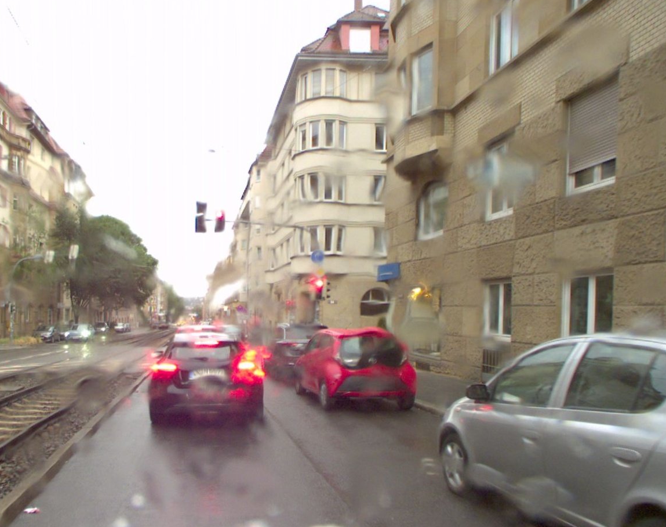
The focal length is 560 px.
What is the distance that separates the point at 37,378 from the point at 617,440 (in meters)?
15.3

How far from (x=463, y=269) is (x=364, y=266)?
21250 millimetres

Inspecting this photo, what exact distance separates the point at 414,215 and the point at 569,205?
7504 mm

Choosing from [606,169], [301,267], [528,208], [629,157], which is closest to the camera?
[629,157]

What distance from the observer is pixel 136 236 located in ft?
249

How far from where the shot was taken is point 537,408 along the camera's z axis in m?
4.26

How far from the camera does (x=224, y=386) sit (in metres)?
8.20

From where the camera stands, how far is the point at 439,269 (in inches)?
671

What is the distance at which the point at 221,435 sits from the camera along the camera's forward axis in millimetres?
8094

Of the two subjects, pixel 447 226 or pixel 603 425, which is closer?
pixel 603 425

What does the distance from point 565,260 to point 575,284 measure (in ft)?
1.67

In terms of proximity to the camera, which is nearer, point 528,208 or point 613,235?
point 613,235

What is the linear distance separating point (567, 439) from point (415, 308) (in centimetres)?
1531

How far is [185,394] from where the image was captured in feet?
26.3

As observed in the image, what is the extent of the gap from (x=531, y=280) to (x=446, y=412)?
7.69 metres

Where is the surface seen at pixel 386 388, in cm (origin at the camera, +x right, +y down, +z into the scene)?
(83, 218, 1019)

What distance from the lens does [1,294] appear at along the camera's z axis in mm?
40272

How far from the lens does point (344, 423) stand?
8915 mm

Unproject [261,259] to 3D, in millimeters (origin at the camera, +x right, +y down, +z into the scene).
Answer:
(-7727, -360, 57910)

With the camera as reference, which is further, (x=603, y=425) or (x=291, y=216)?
(x=291, y=216)

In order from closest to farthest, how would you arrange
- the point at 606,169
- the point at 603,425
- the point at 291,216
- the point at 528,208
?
the point at 603,425 → the point at 606,169 → the point at 528,208 → the point at 291,216

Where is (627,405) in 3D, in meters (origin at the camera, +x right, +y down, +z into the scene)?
(1.71, 0.88, 3.90)

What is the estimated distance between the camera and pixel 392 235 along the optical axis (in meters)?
20.9
